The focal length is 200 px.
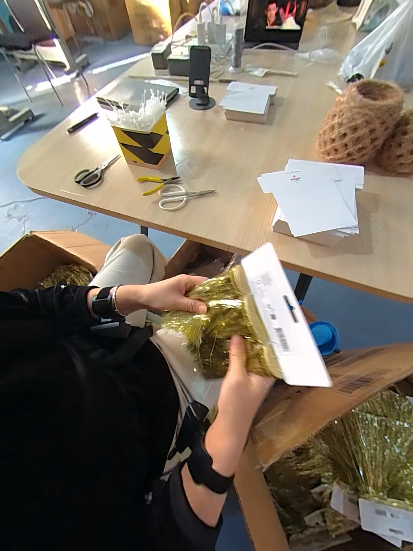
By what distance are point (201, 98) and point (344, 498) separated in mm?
1272

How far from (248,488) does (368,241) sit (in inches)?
22.59

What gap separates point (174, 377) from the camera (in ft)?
1.485

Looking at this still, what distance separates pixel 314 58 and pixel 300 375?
1.251m

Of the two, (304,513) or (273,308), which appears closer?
(273,308)

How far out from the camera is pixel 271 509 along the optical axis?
0.455 m

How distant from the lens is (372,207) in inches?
18.74

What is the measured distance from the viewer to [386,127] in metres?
0.454

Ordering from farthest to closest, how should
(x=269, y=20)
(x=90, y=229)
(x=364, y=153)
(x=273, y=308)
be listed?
(x=90, y=229)
(x=269, y=20)
(x=364, y=153)
(x=273, y=308)

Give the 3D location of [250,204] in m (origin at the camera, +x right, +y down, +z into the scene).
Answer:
(0.110, -0.179, 0.496)

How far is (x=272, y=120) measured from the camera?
66.9cm

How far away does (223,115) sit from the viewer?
2.199 ft

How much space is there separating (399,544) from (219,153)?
111.4 cm

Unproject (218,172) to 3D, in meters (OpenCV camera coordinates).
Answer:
(0.033, -0.288, 0.551)

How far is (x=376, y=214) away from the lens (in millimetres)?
467

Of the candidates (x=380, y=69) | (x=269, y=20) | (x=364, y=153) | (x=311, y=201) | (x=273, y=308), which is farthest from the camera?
(x=269, y=20)

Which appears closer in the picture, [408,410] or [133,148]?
[133,148]

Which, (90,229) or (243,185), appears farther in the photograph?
(90,229)

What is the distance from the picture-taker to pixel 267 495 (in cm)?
46.2

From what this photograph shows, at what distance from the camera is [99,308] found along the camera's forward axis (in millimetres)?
365

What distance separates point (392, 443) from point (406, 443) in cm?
3.9

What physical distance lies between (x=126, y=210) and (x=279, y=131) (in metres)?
0.556

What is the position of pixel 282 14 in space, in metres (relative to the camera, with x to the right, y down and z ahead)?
(0.352, -1.206, 0.914)
